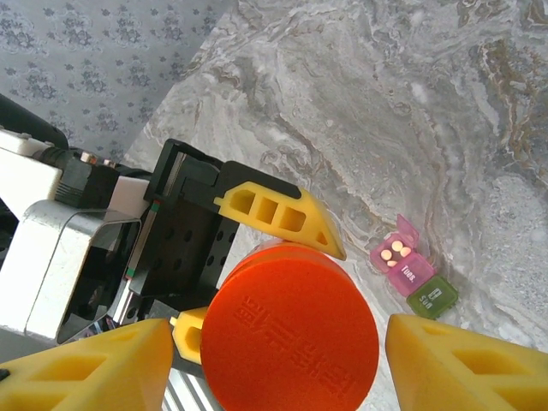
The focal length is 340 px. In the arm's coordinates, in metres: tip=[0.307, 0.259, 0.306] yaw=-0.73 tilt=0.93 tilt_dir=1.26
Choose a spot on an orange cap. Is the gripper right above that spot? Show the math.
Orange cap: pixel (289, 338)
Spot straight below the gripper: (278, 332)
Offset right in the picture ~ 0.004 m
Offset up in the picture ~ -0.002 m
Picture right, in the arm's axes = (cos(yaw), sin(yaw)) = (cos(-0.73), sin(-0.73)) = (0.745, -0.667)
Picture up, in the arm's axes = (-sin(yaw), cos(yaw)) = (0.667, 0.745)
Move = offset right * picture right + offset up * picture up = 0.004 * (0.745, -0.667) + (-0.002) * (0.667, 0.745) = (0.002, -0.004) m
New position = tip + move = (0.307, 0.259) + (0.002, -0.004) = (0.309, 0.255) m
Distance to move = sqrt(0.002**2 + (-0.004)**2) = 0.004 m
Lined up (within 0.02 m)? 0.004 < 0.02, so yes
